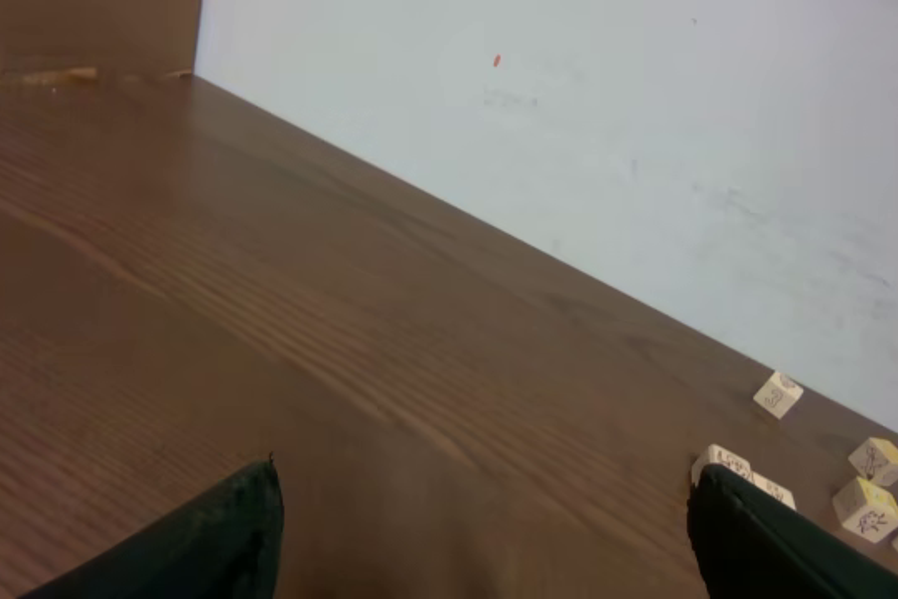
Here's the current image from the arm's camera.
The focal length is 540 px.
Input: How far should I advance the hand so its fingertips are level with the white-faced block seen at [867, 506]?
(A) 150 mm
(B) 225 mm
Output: B
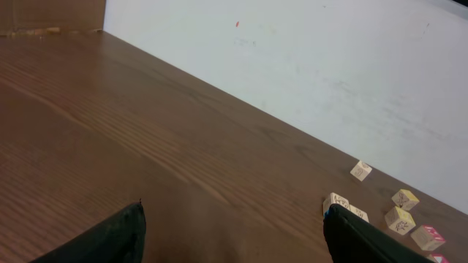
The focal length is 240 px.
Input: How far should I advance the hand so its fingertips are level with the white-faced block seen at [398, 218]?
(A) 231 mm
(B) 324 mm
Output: A
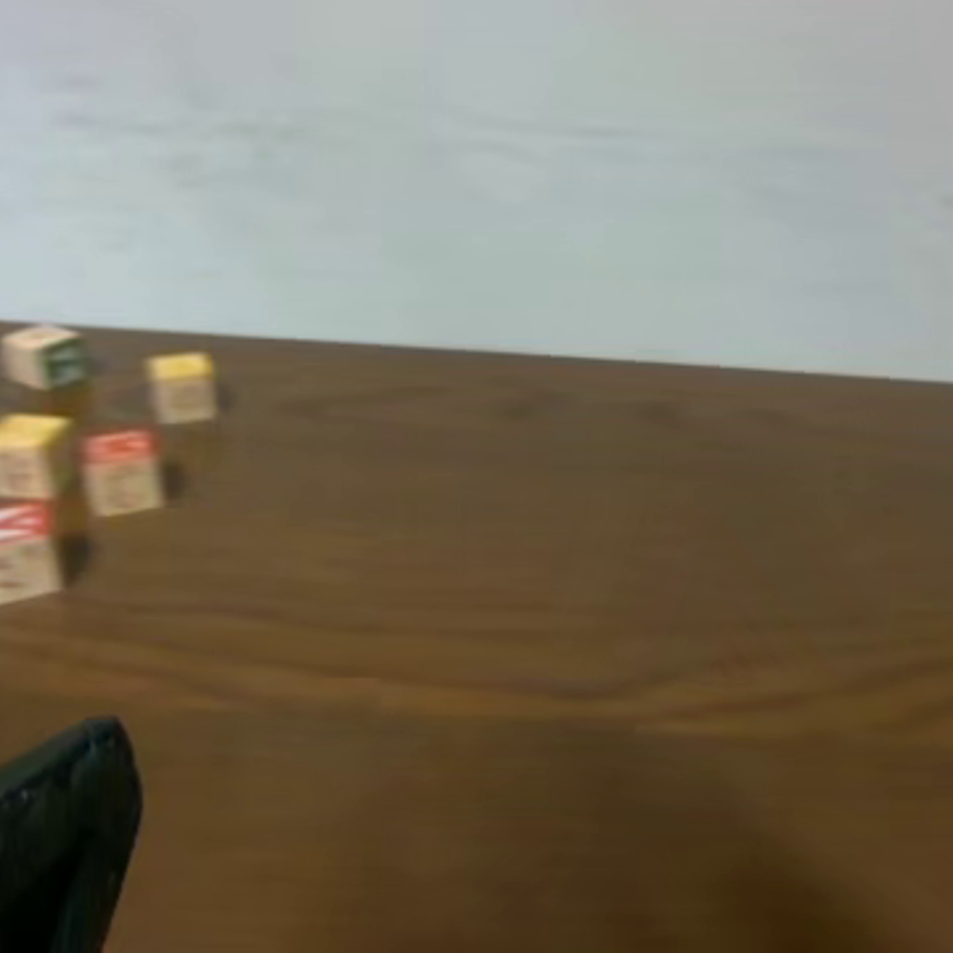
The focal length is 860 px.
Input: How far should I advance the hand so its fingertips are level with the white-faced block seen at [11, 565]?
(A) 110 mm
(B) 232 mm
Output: B
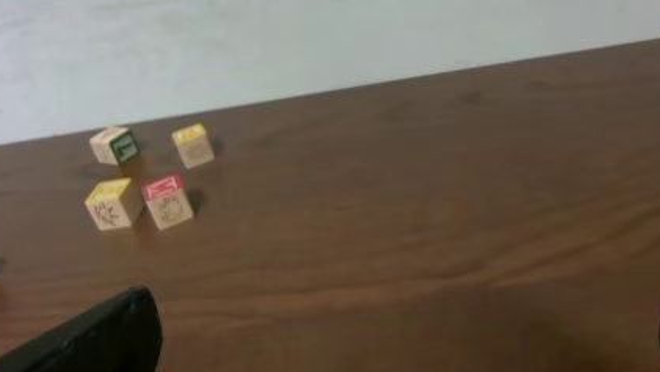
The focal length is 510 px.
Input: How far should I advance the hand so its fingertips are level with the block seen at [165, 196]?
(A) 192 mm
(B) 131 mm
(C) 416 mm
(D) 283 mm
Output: D
